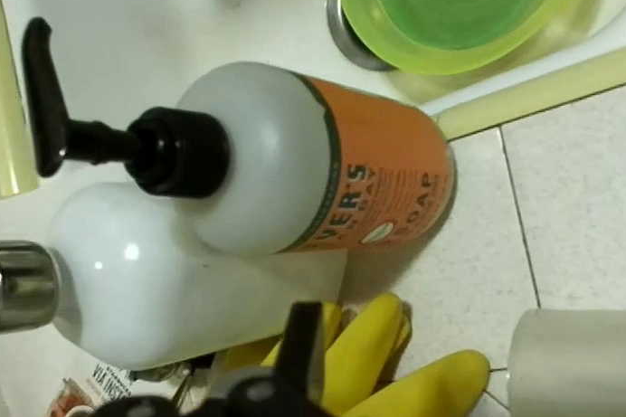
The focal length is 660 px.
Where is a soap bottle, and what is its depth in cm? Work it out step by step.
Position in the image: (303, 165)
Edge pixels: (211, 246), (248, 62)
Span in the image = √((248 − 211)² + (246 − 62)²) = 188 px
Physical span ≈ 6.3 cm
Distance = focal length × physical span ÷ span in the image = 660 × 6.3 ÷ 188 = 22.1 cm
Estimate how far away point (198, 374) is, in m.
0.396
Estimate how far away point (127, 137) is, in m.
0.188
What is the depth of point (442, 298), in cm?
31.7
